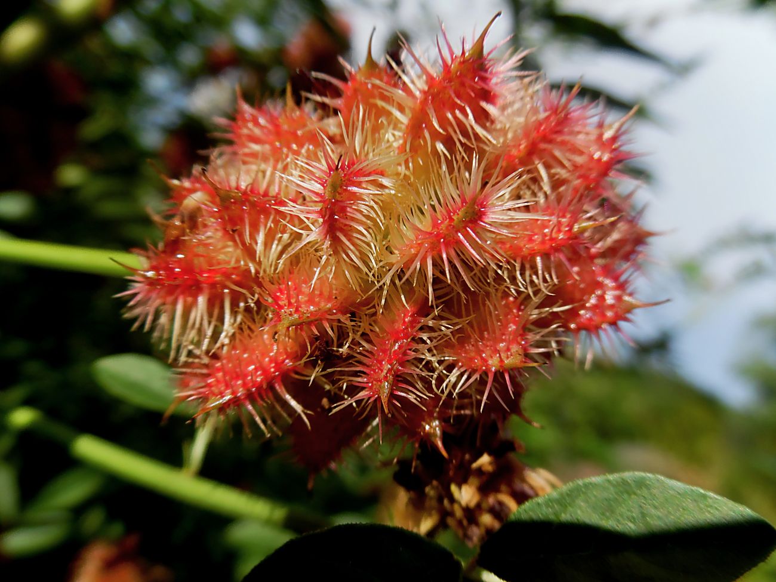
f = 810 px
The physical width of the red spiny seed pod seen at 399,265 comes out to 2.7 centimeters.
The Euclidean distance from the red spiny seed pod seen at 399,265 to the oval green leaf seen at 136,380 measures 2.7 centimeters.
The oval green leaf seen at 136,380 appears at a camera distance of 6.0 centimeters.
